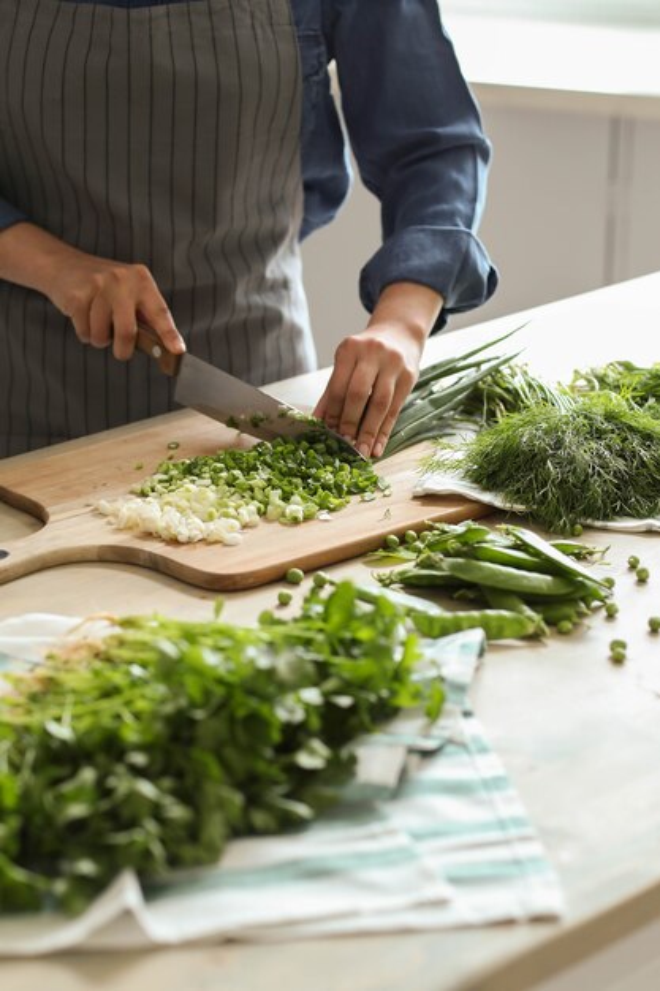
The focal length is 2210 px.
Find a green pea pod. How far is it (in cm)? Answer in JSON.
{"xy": [508, 578], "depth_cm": 150.6}
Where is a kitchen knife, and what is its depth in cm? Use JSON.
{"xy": [230, 396], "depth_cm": 177.7}
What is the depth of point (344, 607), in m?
1.362
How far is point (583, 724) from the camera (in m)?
1.381
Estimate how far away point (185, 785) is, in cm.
125.5
